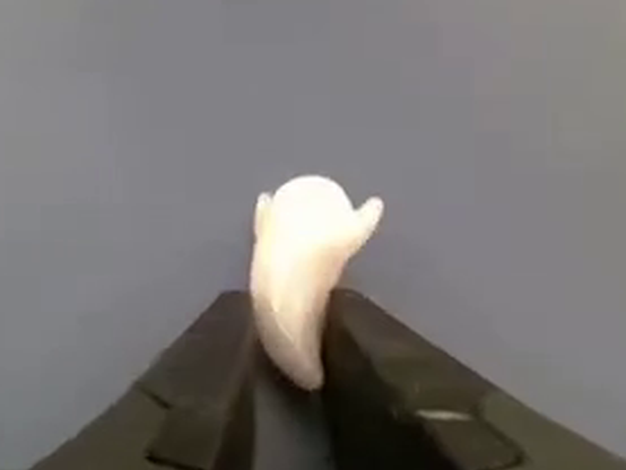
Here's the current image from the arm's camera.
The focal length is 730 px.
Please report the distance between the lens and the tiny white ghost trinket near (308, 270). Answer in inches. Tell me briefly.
Approximately 4.5 inches.
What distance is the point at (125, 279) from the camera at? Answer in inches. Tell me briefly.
Roughly 4.5 inches.
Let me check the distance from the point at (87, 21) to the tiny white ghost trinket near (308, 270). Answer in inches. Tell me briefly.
approx 3.1 inches
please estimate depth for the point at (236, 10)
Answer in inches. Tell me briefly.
Maybe 6.2 inches.
